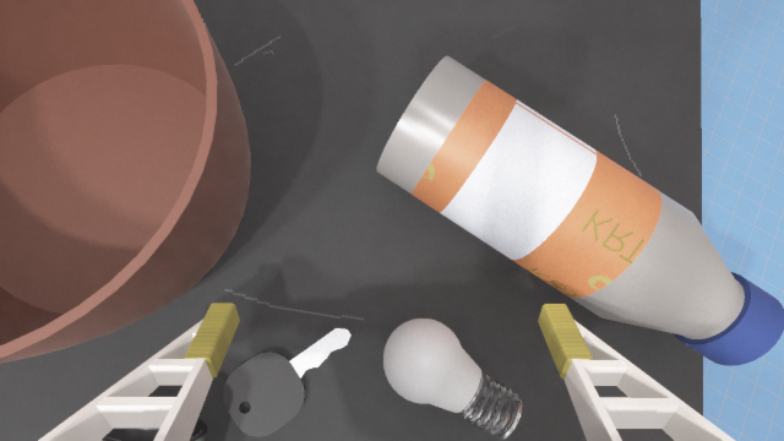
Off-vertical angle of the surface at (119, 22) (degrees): 10
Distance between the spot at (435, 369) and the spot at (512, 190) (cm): 6
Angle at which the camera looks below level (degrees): 77
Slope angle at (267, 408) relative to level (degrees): 0
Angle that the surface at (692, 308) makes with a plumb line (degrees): 50
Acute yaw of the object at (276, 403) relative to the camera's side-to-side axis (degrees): 35
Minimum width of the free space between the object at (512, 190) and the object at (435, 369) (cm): 3
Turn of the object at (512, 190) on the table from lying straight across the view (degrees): 33
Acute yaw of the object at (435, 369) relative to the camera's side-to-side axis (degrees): 34
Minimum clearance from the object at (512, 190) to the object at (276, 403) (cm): 5
